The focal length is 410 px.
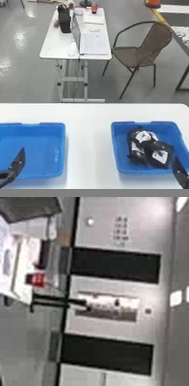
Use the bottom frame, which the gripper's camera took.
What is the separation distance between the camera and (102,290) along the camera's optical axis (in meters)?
8.88

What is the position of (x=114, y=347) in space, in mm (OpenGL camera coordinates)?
(382, -1168, -9112)

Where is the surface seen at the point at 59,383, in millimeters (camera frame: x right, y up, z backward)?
(-800, -1979, -9220)

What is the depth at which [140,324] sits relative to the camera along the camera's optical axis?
903.4 cm

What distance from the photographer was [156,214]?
843.2 cm

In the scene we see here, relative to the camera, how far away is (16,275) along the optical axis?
6.151ft

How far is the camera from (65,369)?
920.5cm

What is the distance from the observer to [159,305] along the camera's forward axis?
895.7 centimetres

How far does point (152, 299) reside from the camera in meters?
8.94

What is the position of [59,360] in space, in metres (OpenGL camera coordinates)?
(-0.800, -1.492, -9.205)

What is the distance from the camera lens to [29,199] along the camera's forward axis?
1390 mm

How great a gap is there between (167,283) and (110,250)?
1350mm

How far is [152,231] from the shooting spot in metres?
8.51

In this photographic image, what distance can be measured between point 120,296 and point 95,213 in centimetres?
184.0
